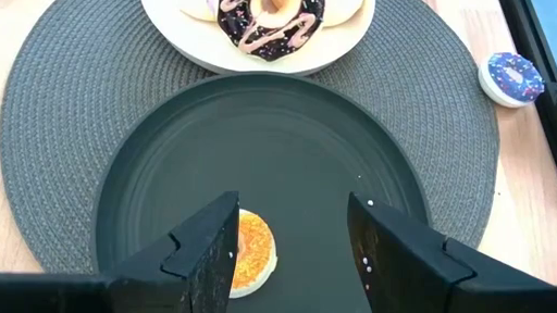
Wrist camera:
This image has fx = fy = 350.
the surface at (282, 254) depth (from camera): 21.7 centimeters
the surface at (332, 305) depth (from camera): 20.6 centimeters
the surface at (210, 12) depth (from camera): 26.6 centimeters
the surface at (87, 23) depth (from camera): 27.3 centimeters
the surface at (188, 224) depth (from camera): 7.9 centimeters
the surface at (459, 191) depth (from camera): 26.2 centimeters
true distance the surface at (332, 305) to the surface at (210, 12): 22.2 centimeters
